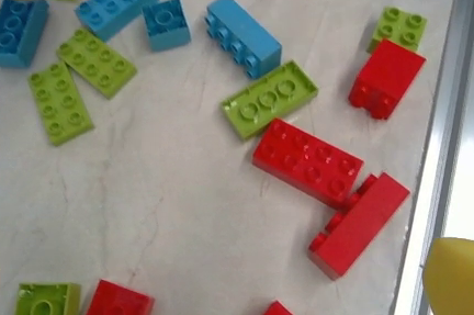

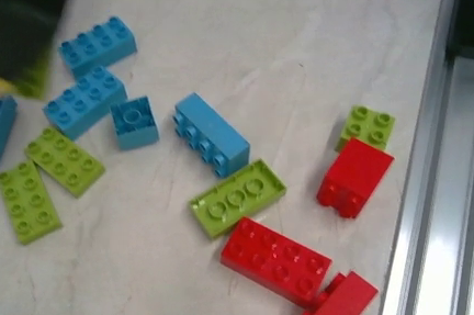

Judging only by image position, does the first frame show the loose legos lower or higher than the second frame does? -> higher
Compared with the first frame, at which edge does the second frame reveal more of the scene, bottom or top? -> top
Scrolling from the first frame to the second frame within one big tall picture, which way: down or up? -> up
